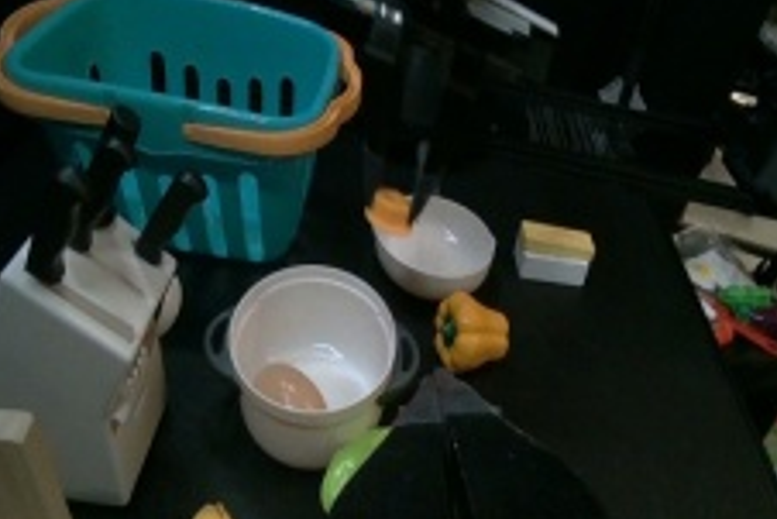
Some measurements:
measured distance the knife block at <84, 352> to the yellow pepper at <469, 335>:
0.253 m
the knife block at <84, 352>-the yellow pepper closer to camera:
The knife block
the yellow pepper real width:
0.056 m
